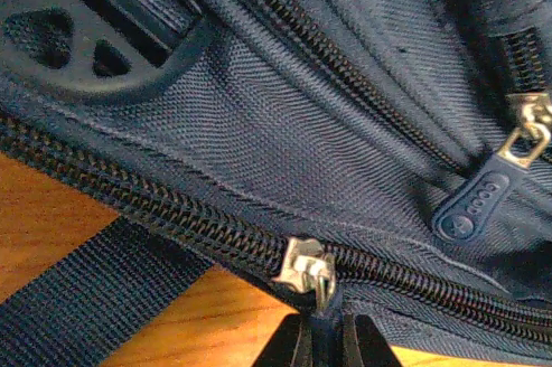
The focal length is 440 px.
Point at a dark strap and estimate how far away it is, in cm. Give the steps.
Location: (62, 323)
Endpoints: (28, 285), (98, 362)
Size in pixels = sqrt((98 - 28)^2 + (362 - 285)^2) = 104 px
Actual size: about 2.3 cm
Depth = focal length * actual size / size in pixels = 440 * 2.3 / 104 = 9.7 cm
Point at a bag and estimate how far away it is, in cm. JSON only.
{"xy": [439, 96], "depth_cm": 9.6}
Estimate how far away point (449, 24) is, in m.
0.090
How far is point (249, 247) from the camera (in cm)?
9.2
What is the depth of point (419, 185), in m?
0.114
